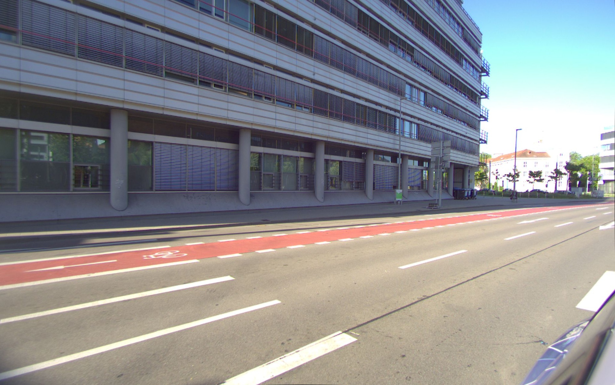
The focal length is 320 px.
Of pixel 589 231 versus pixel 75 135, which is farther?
pixel 75 135

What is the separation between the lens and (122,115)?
1274 centimetres

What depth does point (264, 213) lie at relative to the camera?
1627 cm

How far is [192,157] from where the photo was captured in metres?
15.4

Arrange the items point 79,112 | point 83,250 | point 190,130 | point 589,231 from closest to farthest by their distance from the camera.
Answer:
point 83,250 → point 589,231 → point 79,112 → point 190,130

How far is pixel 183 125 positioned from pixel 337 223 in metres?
8.54

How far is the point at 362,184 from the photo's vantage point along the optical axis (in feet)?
84.4

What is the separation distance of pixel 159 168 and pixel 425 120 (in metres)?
25.5

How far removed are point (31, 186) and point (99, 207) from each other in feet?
7.53

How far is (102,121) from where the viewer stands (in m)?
13.0

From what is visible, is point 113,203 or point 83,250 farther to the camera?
point 113,203

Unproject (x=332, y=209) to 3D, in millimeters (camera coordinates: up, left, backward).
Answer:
(-1226, -1795, -19838)

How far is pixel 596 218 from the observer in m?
16.2

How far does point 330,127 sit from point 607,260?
15.7 meters

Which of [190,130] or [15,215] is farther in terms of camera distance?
[190,130]

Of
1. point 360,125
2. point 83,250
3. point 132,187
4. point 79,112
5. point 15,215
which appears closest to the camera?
point 83,250

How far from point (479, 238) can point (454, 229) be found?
2.04 m

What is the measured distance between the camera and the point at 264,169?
19.0 m

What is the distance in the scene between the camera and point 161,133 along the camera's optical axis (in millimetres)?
14650

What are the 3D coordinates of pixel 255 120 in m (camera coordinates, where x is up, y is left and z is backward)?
(3.41, 2.50, -16.54)

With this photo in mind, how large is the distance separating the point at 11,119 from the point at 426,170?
33186 millimetres

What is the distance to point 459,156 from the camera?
123 feet

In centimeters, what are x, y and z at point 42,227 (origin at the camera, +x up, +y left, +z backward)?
(-122, 846, -1031)
